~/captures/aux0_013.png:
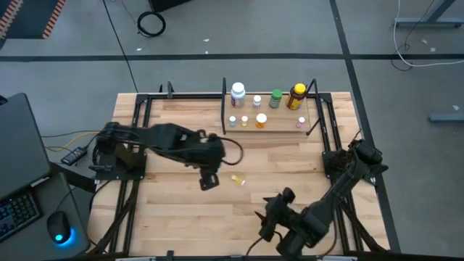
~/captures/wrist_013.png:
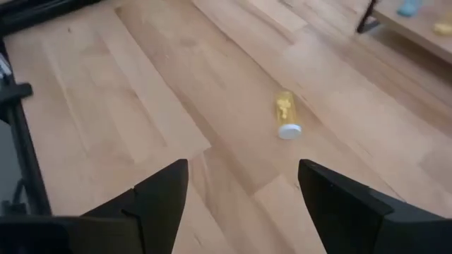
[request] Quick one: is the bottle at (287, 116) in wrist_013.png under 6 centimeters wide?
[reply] Yes.
